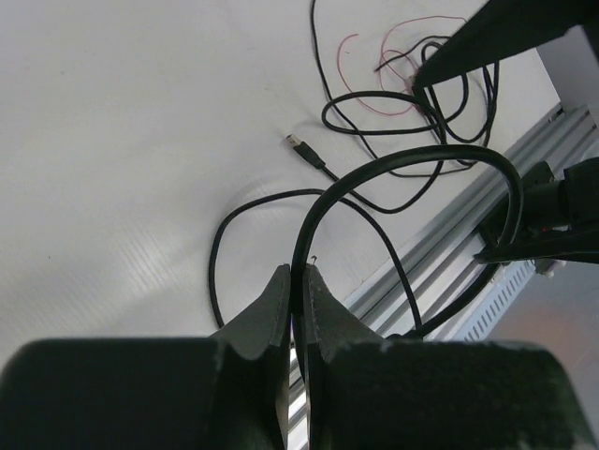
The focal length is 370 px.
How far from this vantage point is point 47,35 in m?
0.289

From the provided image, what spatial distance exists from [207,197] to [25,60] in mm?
170

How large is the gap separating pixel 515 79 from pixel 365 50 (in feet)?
0.974

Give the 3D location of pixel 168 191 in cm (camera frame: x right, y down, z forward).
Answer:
(-11.5, -3.4, 31.5)

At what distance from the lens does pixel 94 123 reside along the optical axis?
296 millimetres

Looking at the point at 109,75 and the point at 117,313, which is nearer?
the point at 117,313

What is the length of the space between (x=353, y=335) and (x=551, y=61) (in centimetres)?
80.1

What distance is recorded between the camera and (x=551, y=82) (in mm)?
678

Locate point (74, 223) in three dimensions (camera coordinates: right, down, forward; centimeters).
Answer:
(-17.5, -0.6, 28.0)

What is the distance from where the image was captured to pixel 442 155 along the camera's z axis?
0.128 m

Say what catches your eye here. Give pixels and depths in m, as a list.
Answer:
- small plug (299, 145): 0.369 m

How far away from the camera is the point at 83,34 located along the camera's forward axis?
0.989 feet

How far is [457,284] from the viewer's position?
1.505 feet

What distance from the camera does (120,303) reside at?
287 mm

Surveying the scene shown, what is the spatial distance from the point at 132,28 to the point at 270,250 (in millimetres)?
232

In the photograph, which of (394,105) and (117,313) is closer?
(117,313)

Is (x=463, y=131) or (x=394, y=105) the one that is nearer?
(x=394, y=105)

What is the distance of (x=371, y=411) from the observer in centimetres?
3.0
